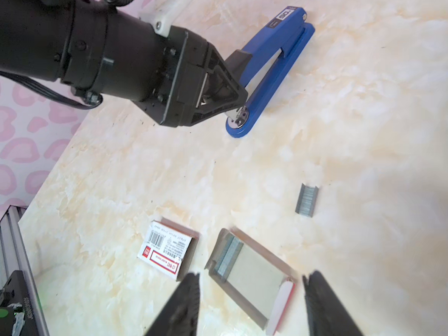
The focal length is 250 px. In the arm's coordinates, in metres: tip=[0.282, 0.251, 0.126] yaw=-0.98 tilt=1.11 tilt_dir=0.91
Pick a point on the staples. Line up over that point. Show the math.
Staples: at (307, 200)
Spot straight below the gripper: (336, 295)
Gap right in the image ≈ -0.011 m
Gap up in the image ≈ 0.068 m
Image right, in the arm's axes = (cos(yaw), sin(yaw)) = (cos(-0.98), sin(-0.98)) = (0.557, -0.830)
Image up, in the arm's axes = (-sin(yaw), cos(yaw)) = (0.830, 0.557)
Move = gap right × image right + gap up × image up = -0.011 × (0.557, -0.830) + 0.068 × (0.830, 0.557) = (0.050, 0.047) m
Goal = tip + move = (0.282, 0.251) + (0.050, 0.047) = (0.332, 0.298) m
Length of the move = √(0.050² + 0.047²) = 0.069 m
Lined up before the move (within 0.02 m)? 0.069 ≥ 0.02, so no
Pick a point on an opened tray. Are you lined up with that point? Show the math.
Opened tray: at (255, 277)
Spot straight below the gripper: (336, 295)
Gap right in the image ≈ -0.064 m
Gap up in the image ≈ 0.014 m
Image right, in the arm's axes = (cos(yaw), sin(yaw)) = (cos(-0.98), sin(-0.98)) = (0.557, -0.830)
Image up, in the arm's axes = (-sin(yaw), cos(yaw)) = (0.830, 0.557)
Move = gap right × image right + gap up × image up = -0.064 × (0.557, -0.830) + 0.014 × (0.830, 0.557) = (-0.024, 0.061) m
Goal = tip + move = (0.282, 0.251) + (-0.024, 0.061) = (0.258, 0.312) m
Length of the move = √((-0.024)² + 0.061²) = 0.066 m
Lined up (within 0.02 m)? 0.066 ≥ 0.02, so no
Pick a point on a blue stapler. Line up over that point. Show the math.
Blue stapler: at (275, 54)
Spot straight below the gripper: (336, 295)
Gap right in the image ≈ -0.017 m
Gap up in the image ≈ 0.214 m
Image right, in the arm's axes = (cos(yaw), sin(yaw)) = (cos(-0.98), sin(-0.98)) = (0.557, -0.830)
Image up, in the arm's axes = (-sin(yaw), cos(yaw)) = (0.830, 0.557)
Move = gap right × image right + gap up × image up = -0.017 × (0.557, -0.830) + 0.214 × (0.830, 0.557) = (0.168, 0.133) m
Goal = tip + move = (0.282, 0.251) + (0.168, 0.133) = (0.450, 0.384) m
Length of the move = √(0.168² + 0.133²) = 0.214 m
Lined up before the move (within 0.02 m)? 0.214 ≥ 0.02, so no
